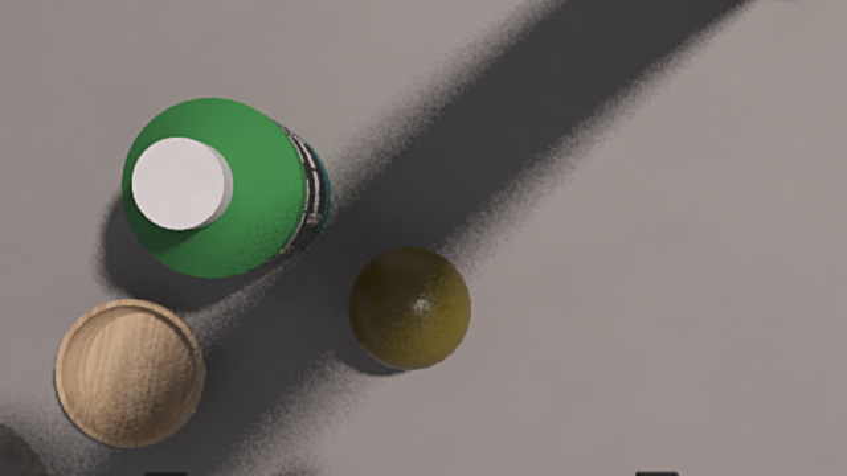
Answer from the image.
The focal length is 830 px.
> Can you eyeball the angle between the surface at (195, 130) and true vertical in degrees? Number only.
37
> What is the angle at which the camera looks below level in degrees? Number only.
89
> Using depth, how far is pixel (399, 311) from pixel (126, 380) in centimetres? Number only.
15
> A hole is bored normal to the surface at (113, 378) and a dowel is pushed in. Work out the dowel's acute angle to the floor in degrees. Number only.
90
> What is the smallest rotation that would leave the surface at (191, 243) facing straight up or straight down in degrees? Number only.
53
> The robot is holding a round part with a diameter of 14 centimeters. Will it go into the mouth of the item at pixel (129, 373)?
No
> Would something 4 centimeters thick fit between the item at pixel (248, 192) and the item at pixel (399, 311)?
No
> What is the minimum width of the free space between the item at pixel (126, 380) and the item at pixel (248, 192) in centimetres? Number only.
3
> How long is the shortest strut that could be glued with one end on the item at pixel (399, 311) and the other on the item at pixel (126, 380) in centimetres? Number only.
7
